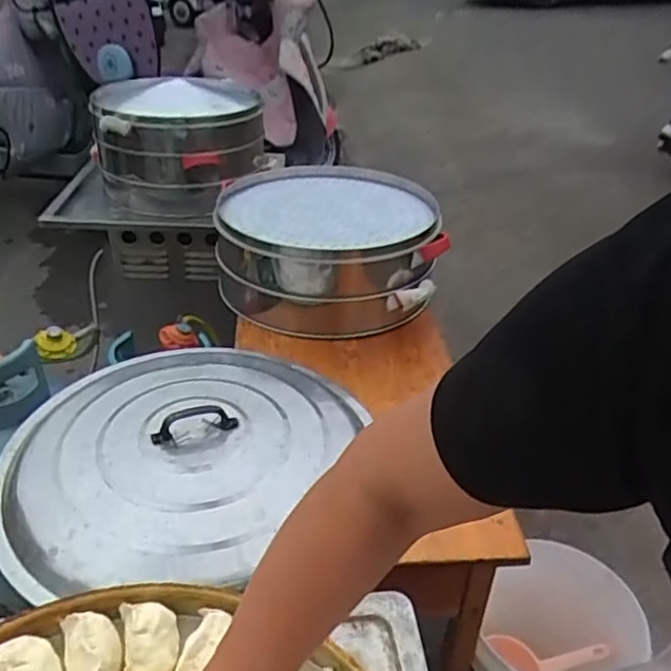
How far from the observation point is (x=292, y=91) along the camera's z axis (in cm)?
262.1

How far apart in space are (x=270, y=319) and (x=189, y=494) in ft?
1.718

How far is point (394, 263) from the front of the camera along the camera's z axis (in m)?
1.201

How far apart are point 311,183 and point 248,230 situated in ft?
0.841

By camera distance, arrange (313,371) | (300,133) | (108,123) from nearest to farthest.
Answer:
(313,371)
(108,123)
(300,133)

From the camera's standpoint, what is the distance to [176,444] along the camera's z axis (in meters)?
0.909

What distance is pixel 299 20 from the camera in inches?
94.73

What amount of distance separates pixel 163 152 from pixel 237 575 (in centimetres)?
120.5

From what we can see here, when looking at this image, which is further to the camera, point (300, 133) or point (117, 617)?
point (300, 133)

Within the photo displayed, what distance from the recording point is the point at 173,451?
0.899 metres

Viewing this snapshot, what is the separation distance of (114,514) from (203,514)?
0.110 metres

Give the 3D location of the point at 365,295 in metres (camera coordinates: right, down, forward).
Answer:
(0.058, -0.076, 1.220)

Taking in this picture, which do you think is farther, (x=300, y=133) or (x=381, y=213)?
(x=300, y=133)

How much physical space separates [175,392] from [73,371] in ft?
4.303

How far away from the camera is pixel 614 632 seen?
1.076 meters

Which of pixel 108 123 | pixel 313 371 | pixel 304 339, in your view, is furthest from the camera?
pixel 108 123

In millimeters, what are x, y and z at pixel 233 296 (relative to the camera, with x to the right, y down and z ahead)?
(-222, -84, 1386)

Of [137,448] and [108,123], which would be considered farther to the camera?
[108,123]

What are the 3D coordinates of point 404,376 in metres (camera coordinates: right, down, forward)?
(0.126, 0.074, 1.159)

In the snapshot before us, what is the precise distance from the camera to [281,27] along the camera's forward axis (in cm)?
241.7

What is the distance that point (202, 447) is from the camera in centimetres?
91.2

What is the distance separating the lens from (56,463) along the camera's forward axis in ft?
2.949

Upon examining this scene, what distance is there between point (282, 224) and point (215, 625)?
2.693ft
